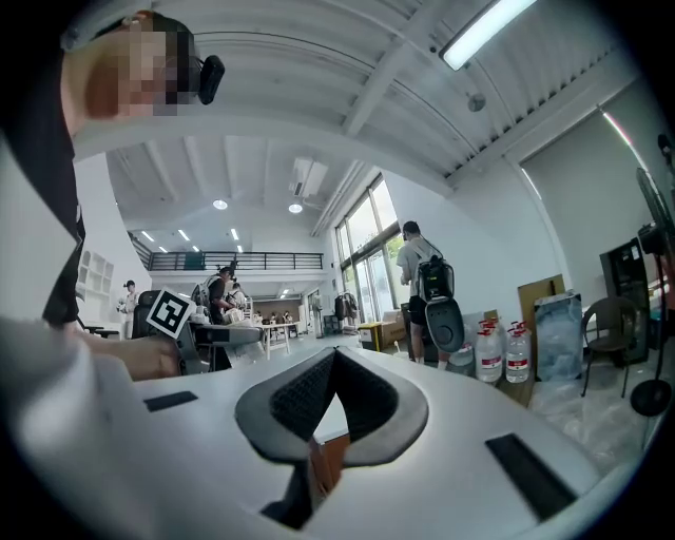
Q1. Who's farther from the camera here, the point at column 354, row 288 or the point at column 385, row 343?
A1. the point at column 354, row 288

Q2. Estimate depth: the point at column 193, row 213. Report lengths in m.
A2. 5.59 m

Q3. Estimate how far from the lens the point at column 428, row 275 is. Report lengths in m.
A3. 1.37 m

Q4. For the log: distance between the point at column 354, row 288 and the point at column 428, row 275? Report lengths in m.
A4. 4.36 m

Q5. i need the depth for the point at column 346, row 166
Report lengths in m.
A5. 4.89 m

Q6. Between the point at column 193, row 213 and the point at column 380, row 212, what's the distance? Report lengths in m.
A6. 7.89 m

Q7. Determine whether the point at column 309, row 209 is positioned at a distance of less than 14 m from the camera. Write 1 for yes and 0 for no.
A7. 1

